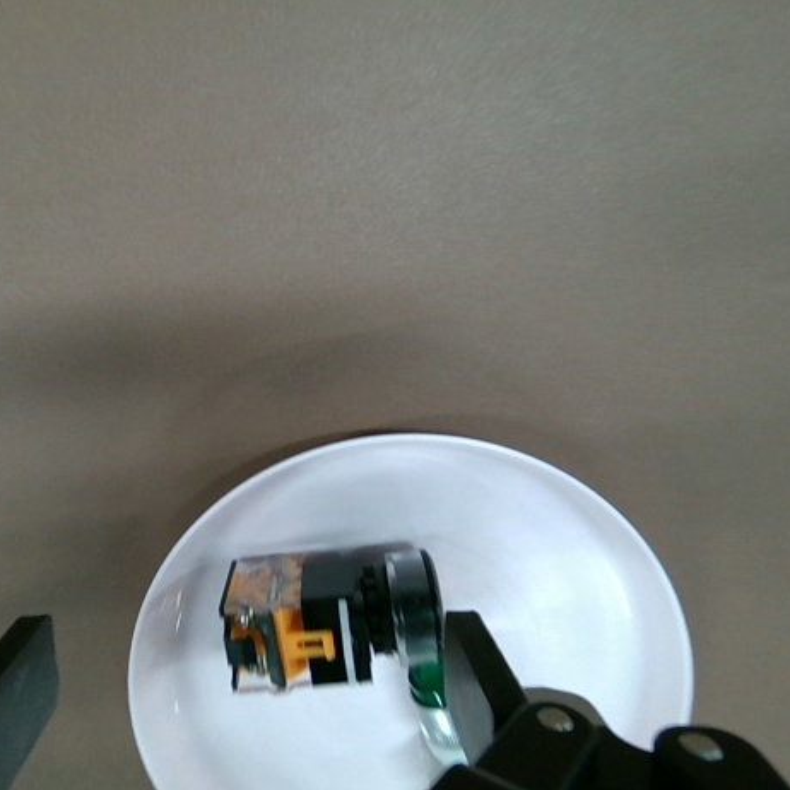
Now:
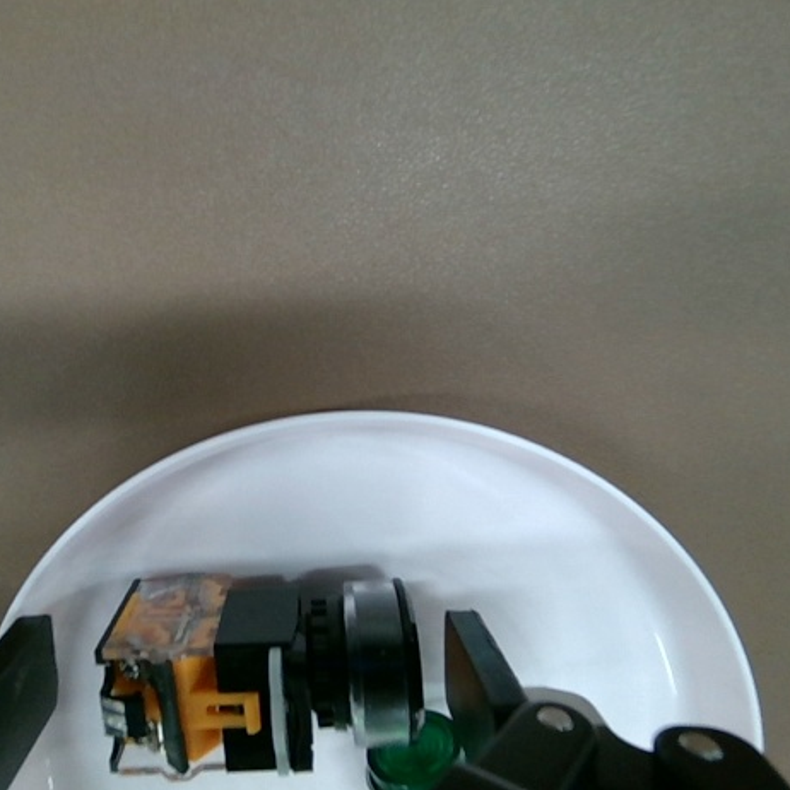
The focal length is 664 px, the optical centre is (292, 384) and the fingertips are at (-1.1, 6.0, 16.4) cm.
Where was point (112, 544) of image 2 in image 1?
[214, 538]
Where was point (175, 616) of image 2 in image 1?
[267, 583]
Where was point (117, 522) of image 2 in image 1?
[219, 521]
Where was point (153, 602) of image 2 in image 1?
[249, 575]
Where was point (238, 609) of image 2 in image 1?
[313, 576]
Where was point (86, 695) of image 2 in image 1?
[201, 644]
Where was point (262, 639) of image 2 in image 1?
[333, 594]
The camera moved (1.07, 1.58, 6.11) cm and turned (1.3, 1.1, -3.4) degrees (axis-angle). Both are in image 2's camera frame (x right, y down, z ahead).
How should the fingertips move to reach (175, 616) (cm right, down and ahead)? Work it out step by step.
Match in image 1: (267, 583)
Lens distortion: small
Without the rotation = (267, 583) rotated by (-1.3, -1.1, 3.4) degrees = (242, 598)
Parallax in x = 242 - 175 = 67 px
Pixels from centre = 242 - 292 = -50 px
Depth = (focal length * move right - pixels from centre * move ahead) / parallax = (664 * 1.07 - (-50) * 6.11) / 67 = (710.48 - (-305.5)) / 67 = 1015.98 / 67 = 15.2 cm
Right of the camera = (x - centre x) * depth / focal length = (175 - 292) * 15.2 / 664 = -2.7 cm
Down from the camera = (y - centre y) * depth / focal length = (616 - 384) * 15.2 / 664 = 5.3 cm
From the fingertips = (right, down, depth) - fingertips = (-2.7, 5.3, 15.2) - (-1.1, 6.0, 16.4) = (-1.6, -0.7, -1.2) cm
Between the fingers? yes
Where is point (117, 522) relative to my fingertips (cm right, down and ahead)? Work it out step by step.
Match in image 1: (219, 521)
Lens distortion: small
Without the rotation = (219, 521) rotated by (-1.3, -1.1, 3.4) degrees = (197, 532)
Parallax in x = 197 - 117 = 80 px
Pixels from centre = 197 - 292 = -95 px
Depth = (focal length * move right - pixels from centre * move ahead) / parallax = (664 * 1.07 - (-95) * 6.11) / 80 = (710.48 - (-580.45)) / 80 = 1290.93 / 80 = 16.1 cm
Right of the camera = (x - centre x) * depth / focal length = (117 - 292) * 16.1 / 664 = -4.2 cm
Down from the camera = (y - centre y) * depth / focal length = (522 - 384) * 16.1 / 664 = 3.3 cm
From the fingertips = (right, down, depth) - fingertips = (-4.2, 3.3, 16.1) - (-1.1, 6.0, 16.4) = (-3.1, -2.7, -0.3) cm
Between the fingers? no
